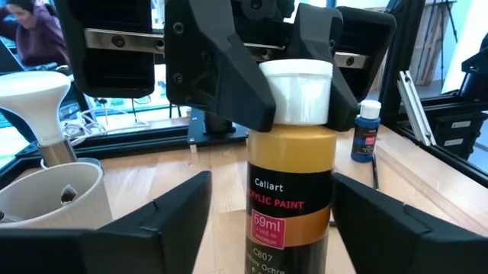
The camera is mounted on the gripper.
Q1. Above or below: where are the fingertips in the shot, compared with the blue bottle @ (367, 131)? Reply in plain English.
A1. In the shot, the fingertips are below the blue bottle @ (367, 131).

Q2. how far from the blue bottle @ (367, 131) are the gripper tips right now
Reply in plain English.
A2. The gap between the jaw tips and the blue bottle @ (367, 131) is about 32.9cm.

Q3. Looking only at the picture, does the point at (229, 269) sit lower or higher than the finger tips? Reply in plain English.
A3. The point at (229, 269) is lower in the picture.

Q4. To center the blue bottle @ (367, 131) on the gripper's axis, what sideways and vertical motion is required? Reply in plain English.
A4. In gripper coordinates, pointing the fingers straight at the blue bottle @ (367, 131) calls for a shift of 17.8cm to the right and 6.4cm down.

